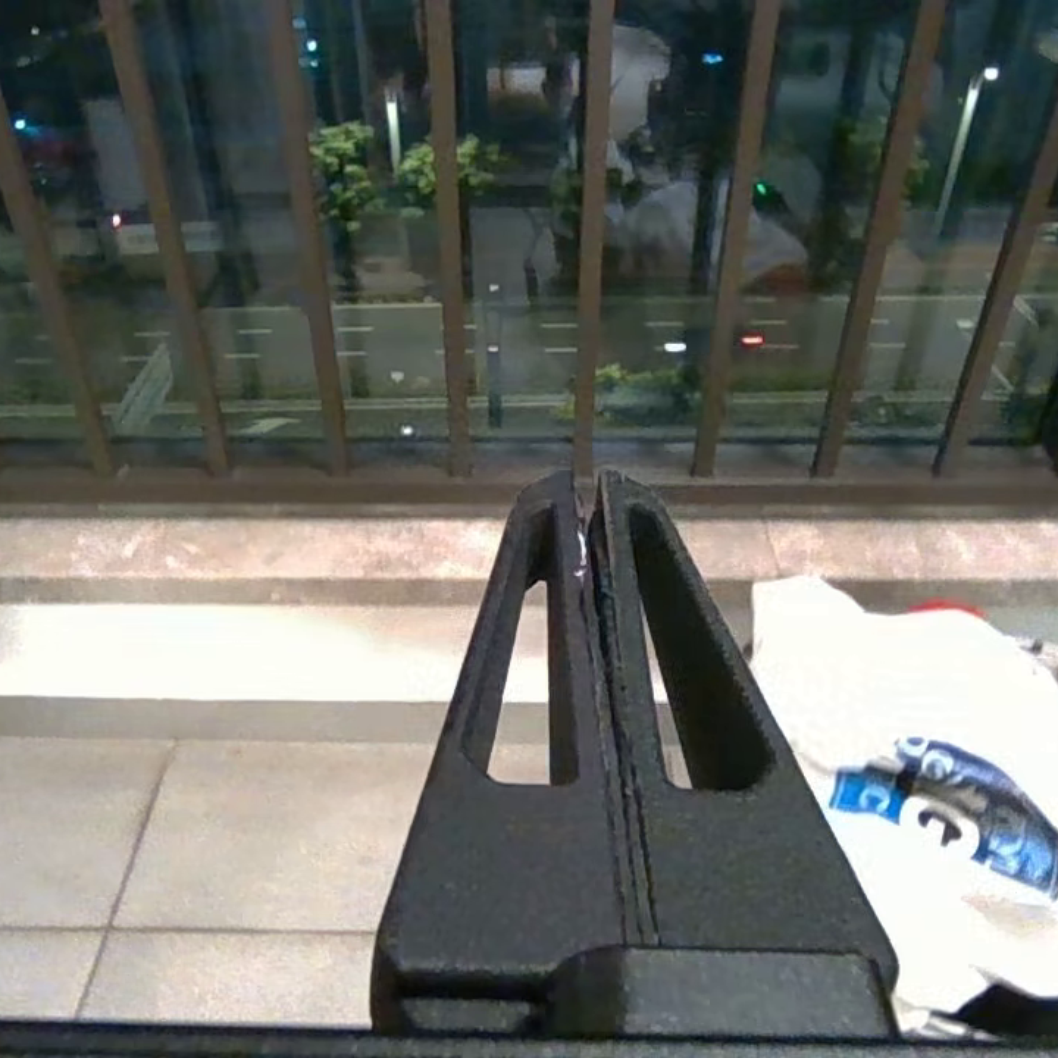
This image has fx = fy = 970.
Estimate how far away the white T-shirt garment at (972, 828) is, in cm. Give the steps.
Physical span ≈ 26.8 cm
Edge pixels: (883, 614), (1043, 996)
Apparent span = sqrt((1043 - 883)^2 + (996 - 614)^2) = 414 px
Depth = focal length * physical span / apparent span = 970 * 26.8 / 414 = 62.8 cm
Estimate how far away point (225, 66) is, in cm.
77.9
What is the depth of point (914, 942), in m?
0.577
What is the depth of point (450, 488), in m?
1.006
